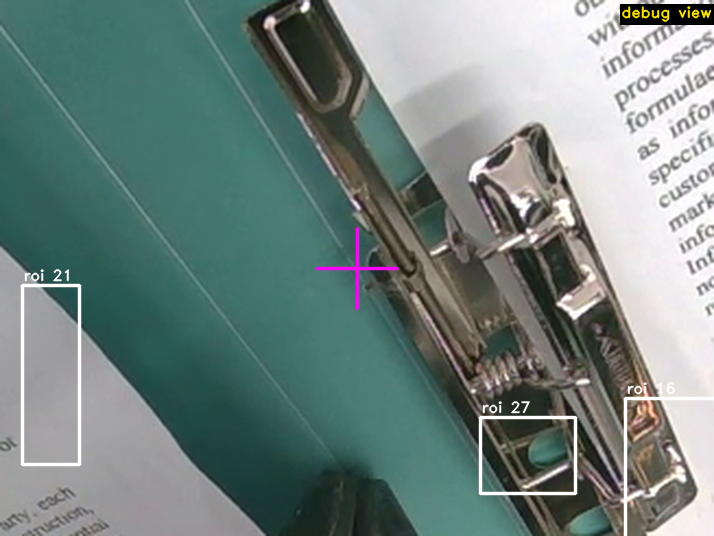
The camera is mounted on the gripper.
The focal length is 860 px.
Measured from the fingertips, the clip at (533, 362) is 38 millimetres away.
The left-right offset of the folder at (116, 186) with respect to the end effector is 36 millimetres to the left.
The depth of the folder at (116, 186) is 128 millimetres.
